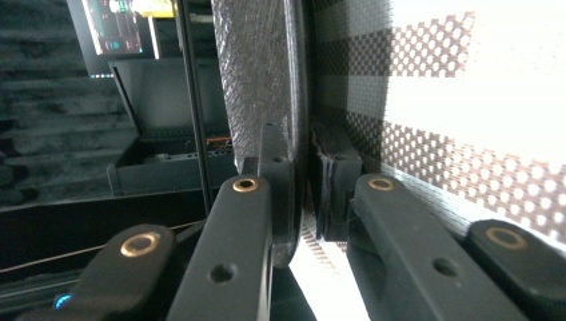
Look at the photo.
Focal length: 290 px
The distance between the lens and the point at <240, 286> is 0.05 meters.
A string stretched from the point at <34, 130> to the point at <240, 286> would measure 2.28 meters.
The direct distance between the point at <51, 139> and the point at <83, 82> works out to 0.42 meters.
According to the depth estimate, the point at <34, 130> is 1.75 meters from the camera.
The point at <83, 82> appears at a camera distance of 1.73 meters.
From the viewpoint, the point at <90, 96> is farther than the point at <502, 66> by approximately 1.69 meters.
